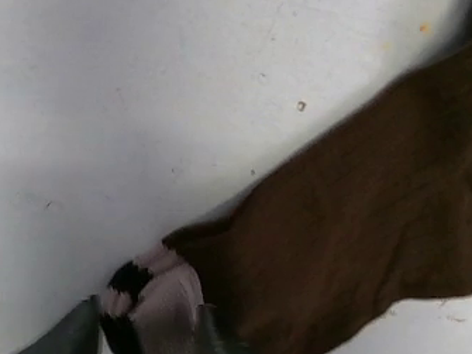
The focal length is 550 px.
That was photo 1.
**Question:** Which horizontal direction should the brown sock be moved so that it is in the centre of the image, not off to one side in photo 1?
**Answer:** left

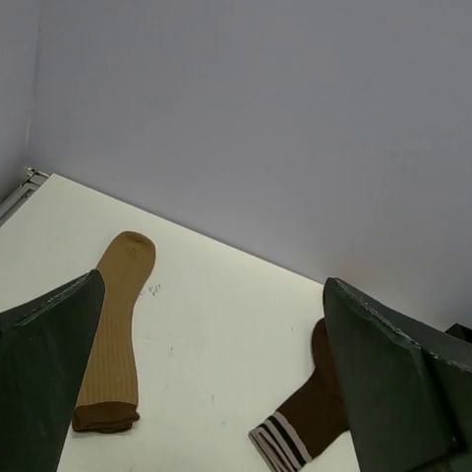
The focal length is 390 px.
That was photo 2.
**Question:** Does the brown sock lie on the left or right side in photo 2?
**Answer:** left

